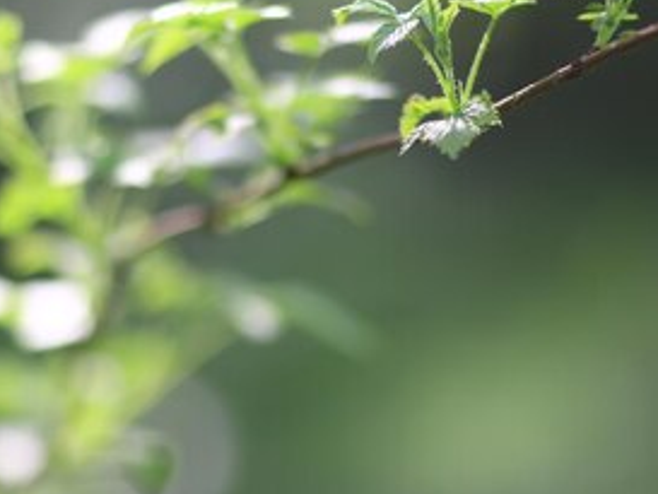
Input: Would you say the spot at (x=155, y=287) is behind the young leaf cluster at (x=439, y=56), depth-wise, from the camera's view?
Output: yep
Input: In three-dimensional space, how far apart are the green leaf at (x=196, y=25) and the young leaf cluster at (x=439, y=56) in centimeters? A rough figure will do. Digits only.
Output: 8
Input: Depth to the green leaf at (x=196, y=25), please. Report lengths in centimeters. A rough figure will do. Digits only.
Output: 58
